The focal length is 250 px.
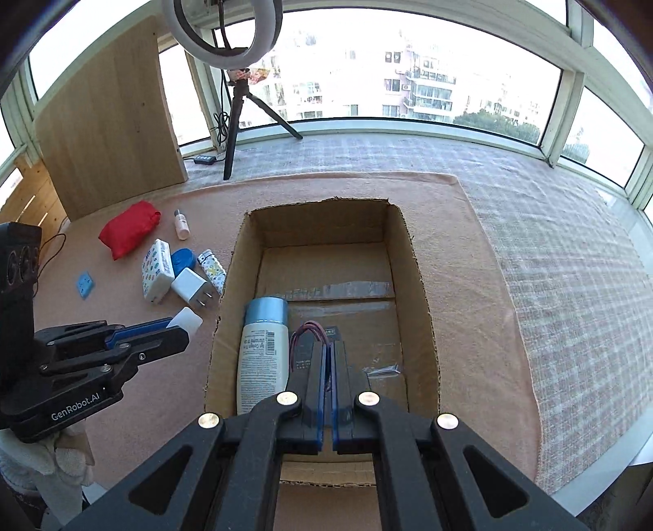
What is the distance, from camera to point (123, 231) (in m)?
0.32

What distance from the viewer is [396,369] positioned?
218mm

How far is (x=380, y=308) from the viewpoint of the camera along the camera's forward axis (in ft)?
0.84

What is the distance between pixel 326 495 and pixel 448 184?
45.8cm

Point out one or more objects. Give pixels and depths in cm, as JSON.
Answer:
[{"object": "white bottle", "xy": [261, 359], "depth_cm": 20.4}, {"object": "cardboard box", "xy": [412, 264], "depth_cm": 21.8}]

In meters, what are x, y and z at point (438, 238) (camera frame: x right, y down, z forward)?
(0.146, -0.059, 0.307)

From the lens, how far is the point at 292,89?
435mm

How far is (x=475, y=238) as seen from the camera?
30.4 cm

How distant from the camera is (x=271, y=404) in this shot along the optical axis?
0.07m

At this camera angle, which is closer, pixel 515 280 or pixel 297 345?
pixel 297 345

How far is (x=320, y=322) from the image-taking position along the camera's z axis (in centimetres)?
25.2

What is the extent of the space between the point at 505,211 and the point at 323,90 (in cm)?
45.0

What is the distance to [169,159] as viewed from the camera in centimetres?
40.1

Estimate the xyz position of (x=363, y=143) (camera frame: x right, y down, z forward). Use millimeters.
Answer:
(74, -292, 464)

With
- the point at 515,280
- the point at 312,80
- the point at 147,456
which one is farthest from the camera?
the point at 312,80

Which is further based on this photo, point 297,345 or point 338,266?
point 338,266

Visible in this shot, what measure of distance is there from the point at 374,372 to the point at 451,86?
0.62m

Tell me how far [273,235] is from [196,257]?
0.12 meters
